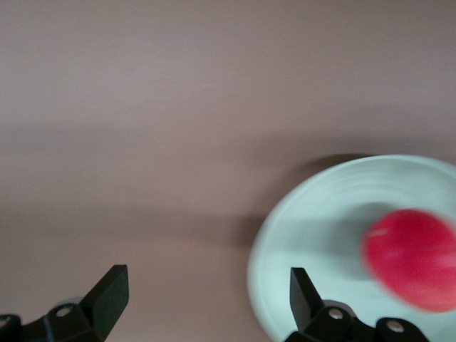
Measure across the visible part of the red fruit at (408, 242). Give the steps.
Actual size ≈ 7.3 cm
Endpoints: (408, 209), (408, 303)
Size in pixels = 303 - 209 = 94 px
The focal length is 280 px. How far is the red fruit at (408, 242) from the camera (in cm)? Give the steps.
Depth = focal length × actual size / size in pixels = 280 × 7.3 / 94 = 21.7 cm
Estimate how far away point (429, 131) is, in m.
0.248
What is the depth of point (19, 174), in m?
0.291
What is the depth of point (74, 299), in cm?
31.7
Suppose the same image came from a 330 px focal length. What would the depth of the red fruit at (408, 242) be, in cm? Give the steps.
Depth = focal length × actual size / size in pixels = 330 × 7.3 / 94 = 25.6 cm
